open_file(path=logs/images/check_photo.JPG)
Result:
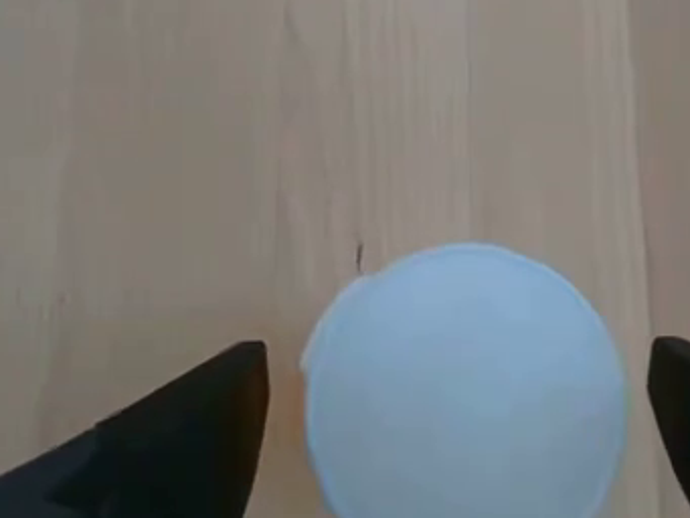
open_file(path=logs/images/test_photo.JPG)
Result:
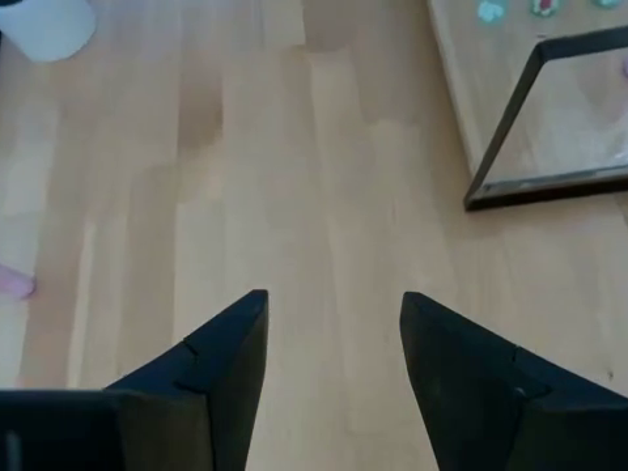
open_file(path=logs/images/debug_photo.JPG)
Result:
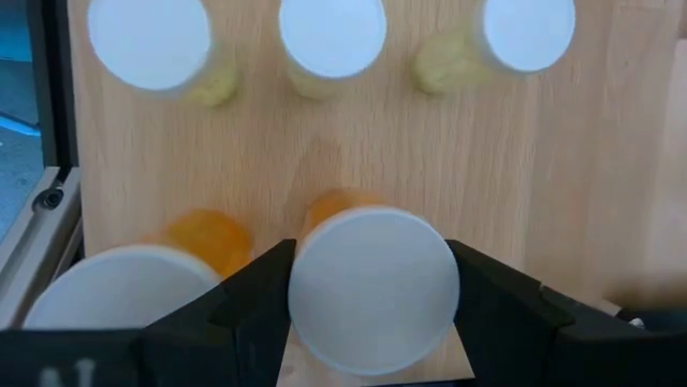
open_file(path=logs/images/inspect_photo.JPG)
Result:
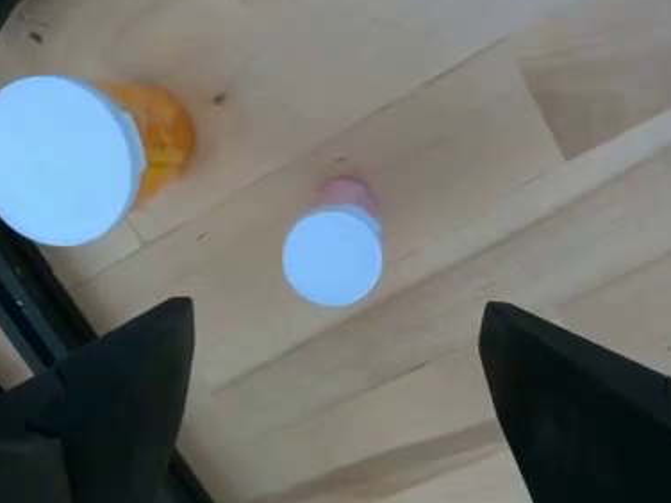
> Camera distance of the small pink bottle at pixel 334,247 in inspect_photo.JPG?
I'd estimate 15.1cm.
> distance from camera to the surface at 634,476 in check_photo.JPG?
I'd say 15.4cm.
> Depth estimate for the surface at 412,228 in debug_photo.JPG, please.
Close to 9.1cm.
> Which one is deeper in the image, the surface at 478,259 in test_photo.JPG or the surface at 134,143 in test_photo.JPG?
The surface at 134,143 in test_photo.JPG.
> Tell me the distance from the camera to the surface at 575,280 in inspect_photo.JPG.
Roughly 21.4cm.
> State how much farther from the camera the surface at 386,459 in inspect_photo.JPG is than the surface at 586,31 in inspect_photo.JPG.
Estimated 5.2cm.
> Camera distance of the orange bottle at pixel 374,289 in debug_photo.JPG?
It's about 9.1cm away.
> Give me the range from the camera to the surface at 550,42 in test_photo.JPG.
The depth is 19.8cm.
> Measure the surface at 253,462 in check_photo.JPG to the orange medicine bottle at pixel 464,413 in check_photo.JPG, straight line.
That's roughly 3.3cm.
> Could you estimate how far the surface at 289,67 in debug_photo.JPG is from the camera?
That's 9.4cm.
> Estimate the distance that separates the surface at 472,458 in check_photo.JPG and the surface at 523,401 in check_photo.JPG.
That's roughly 1.0cm.
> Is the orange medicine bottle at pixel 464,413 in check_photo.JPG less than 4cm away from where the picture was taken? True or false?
False
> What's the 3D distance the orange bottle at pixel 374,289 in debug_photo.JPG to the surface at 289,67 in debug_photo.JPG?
Estimated: 6.3cm.
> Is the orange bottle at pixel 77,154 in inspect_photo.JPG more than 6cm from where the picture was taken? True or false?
True
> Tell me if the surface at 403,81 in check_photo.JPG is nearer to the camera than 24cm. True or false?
True
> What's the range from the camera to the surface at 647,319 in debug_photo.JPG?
Depth: 21.4cm.
